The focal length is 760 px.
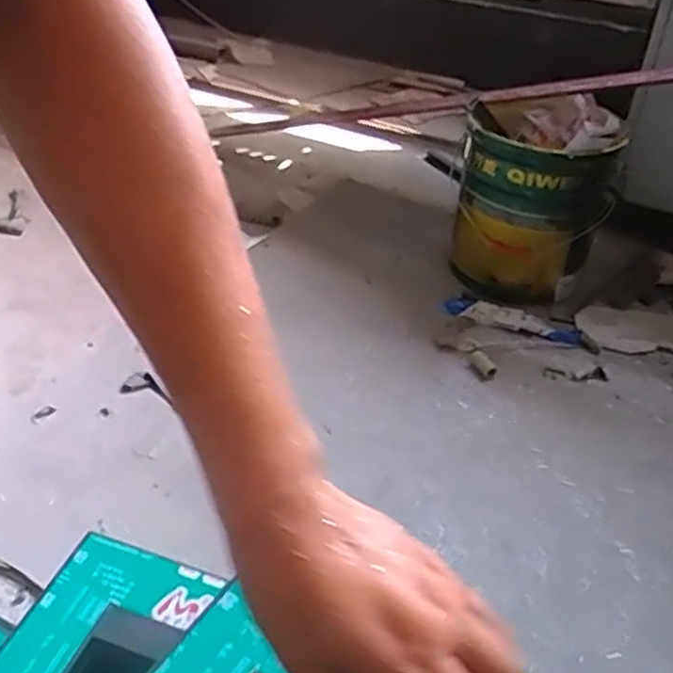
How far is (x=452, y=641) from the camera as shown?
302 mm

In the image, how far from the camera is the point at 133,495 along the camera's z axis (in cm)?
106.2

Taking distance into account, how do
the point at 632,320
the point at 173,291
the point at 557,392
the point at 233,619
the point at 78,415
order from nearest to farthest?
the point at 173,291
the point at 233,619
the point at 78,415
the point at 557,392
the point at 632,320

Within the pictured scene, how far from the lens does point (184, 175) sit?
0.922ft

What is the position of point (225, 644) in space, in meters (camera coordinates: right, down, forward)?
(-0.058, 0.161, 0.396)

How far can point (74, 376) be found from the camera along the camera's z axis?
1245mm

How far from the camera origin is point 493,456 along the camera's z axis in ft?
3.846

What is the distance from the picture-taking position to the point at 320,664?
0.298 m

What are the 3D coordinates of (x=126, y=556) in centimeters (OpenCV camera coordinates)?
(-14.1, 14.8, 50.9)

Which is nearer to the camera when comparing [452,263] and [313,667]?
[313,667]

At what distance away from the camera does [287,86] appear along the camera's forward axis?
2.518 meters

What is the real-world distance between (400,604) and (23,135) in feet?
0.762

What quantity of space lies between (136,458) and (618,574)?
0.686m

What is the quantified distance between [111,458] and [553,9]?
1773 mm

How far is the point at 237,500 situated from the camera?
30.6 centimetres

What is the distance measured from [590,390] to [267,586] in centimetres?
109.7

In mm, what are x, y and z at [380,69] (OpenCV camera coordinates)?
(151, -916, 2587)

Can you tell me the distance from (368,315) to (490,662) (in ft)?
4.055

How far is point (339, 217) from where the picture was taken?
1.818 metres

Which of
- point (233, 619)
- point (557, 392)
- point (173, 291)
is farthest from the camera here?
point (557, 392)

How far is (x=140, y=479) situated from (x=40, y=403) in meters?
0.238

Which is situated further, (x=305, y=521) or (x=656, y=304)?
(x=656, y=304)
